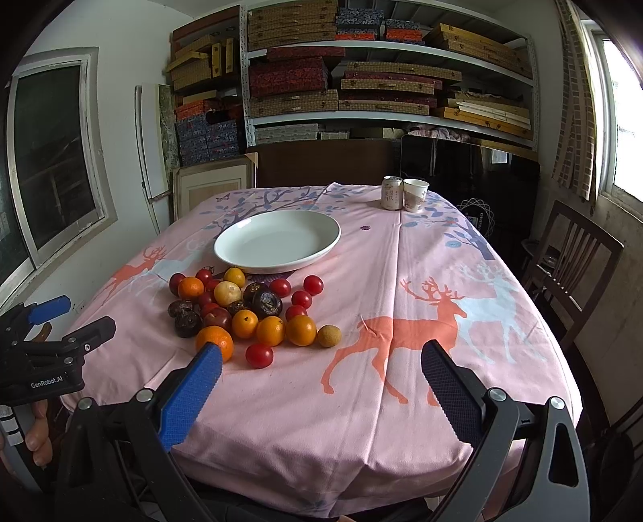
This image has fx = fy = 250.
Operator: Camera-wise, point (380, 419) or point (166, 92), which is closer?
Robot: point (380, 419)
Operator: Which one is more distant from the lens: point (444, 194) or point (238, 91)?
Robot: point (238, 91)
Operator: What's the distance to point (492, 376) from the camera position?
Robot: 222 mm
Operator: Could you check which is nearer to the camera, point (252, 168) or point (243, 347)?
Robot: point (243, 347)
